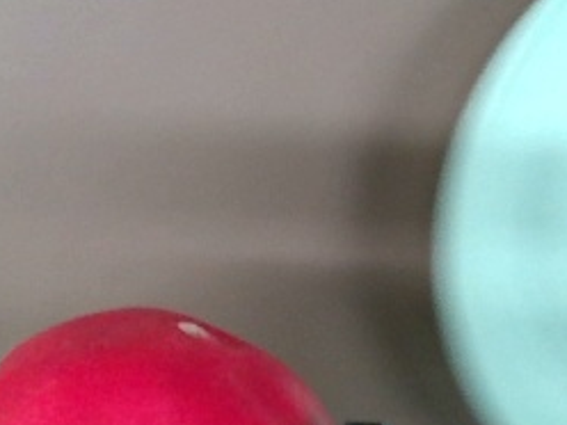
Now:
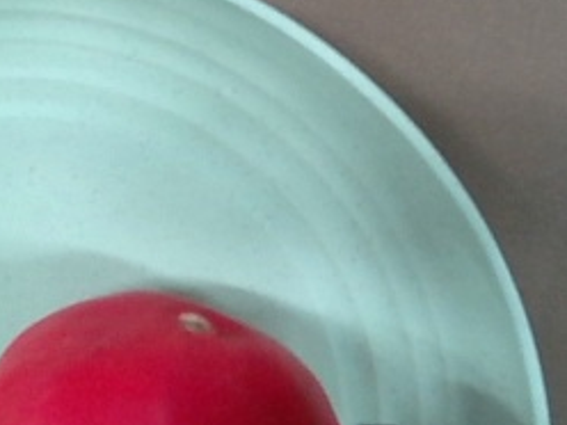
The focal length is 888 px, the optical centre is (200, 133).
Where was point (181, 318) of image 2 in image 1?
moved
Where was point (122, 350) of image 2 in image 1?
moved
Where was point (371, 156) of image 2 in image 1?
out of view
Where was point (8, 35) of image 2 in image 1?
out of view
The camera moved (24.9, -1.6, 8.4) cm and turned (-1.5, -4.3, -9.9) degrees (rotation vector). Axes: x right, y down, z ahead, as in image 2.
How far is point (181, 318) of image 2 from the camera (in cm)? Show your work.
In image 1: it moved, so can't triangulate
Estimated depth ≈ 16.5 cm
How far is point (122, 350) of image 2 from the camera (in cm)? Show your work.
In image 1: it moved, so can't triangulate
Estimated depth ≈ 14.7 cm
